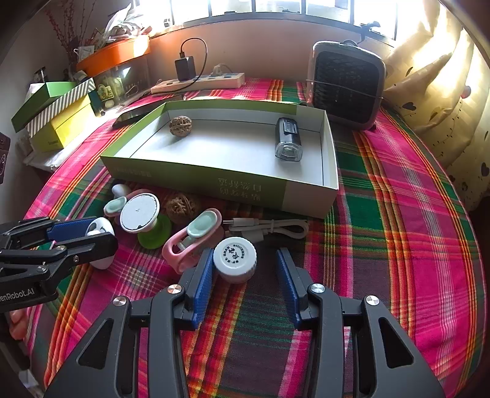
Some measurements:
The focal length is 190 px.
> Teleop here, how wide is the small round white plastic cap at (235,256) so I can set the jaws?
2.6 cm
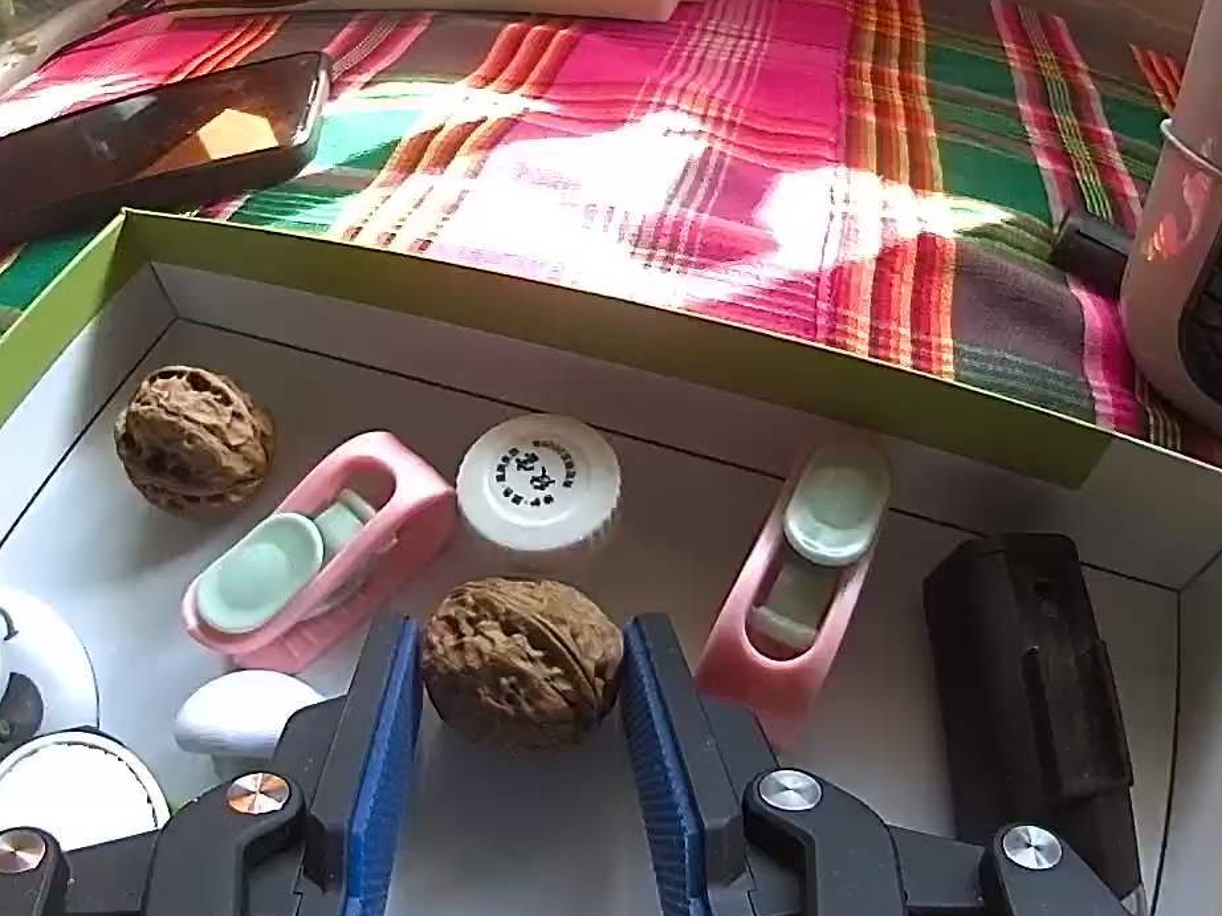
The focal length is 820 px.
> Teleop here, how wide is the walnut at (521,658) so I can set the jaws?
2.8 cm
